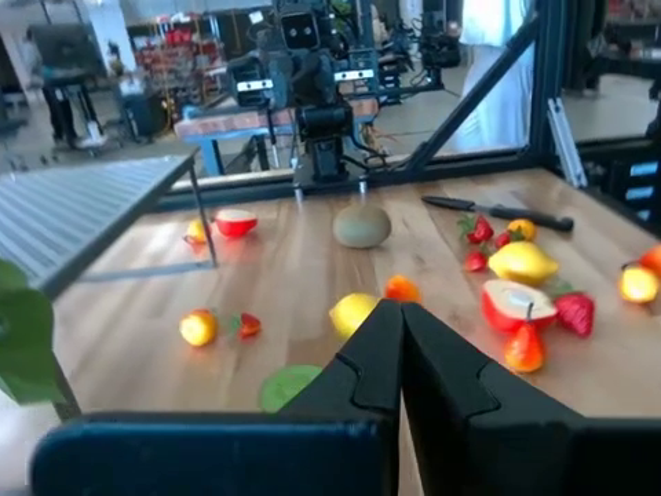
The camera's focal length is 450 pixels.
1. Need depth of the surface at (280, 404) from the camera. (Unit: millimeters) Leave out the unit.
285
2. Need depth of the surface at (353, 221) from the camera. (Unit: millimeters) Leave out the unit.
537
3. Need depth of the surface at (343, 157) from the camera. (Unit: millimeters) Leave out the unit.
745
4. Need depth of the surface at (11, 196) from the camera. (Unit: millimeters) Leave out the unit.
432
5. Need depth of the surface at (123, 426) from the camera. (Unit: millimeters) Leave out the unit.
35
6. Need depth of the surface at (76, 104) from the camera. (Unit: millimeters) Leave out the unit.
4559
